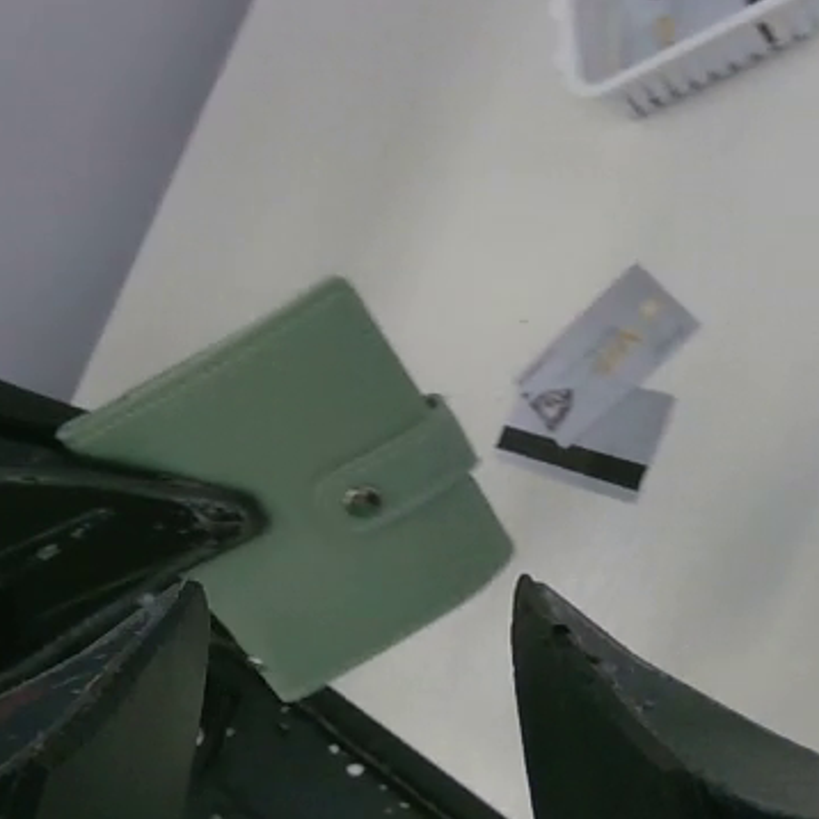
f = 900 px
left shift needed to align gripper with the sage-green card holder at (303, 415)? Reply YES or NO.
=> YES
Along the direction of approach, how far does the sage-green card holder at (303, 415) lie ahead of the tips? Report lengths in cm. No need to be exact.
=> 7cm
